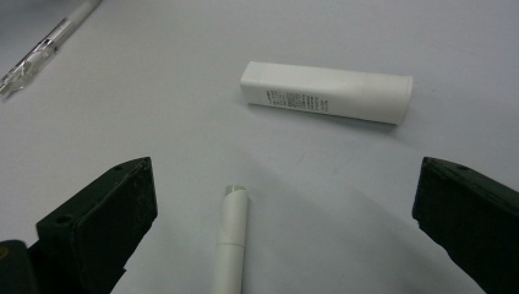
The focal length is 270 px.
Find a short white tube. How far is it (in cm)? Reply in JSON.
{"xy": [366, 96], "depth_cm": 12.9}
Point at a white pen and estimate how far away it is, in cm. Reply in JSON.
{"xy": [18, 76], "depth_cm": 22.1}
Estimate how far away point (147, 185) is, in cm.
8.3
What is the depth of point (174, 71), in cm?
19.8
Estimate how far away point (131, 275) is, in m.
0.126
